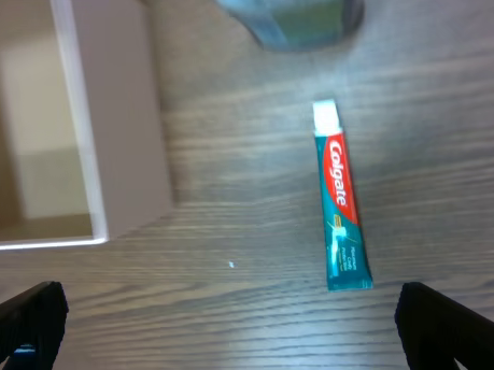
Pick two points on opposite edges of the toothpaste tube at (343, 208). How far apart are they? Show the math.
Real size ≈ 13.9 cm
Edge pixels: (334, 102), (350, 288)
Size in pixels = √((350 − 334)² + (288 − 102)²) = 187 px
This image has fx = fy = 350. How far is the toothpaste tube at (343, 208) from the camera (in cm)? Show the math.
Distance from the camera = focal length × real size / size in pixels = 350 × 13.9 / 187 = 26.0 cm
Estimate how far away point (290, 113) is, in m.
0.28
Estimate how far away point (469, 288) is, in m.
0.25
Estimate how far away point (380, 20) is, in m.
0.25
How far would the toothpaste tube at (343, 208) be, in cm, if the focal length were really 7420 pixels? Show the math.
Distance from the camera = focal length × real size / size in pixels = 7420 × 13.9 / 187 = 551.5 cm
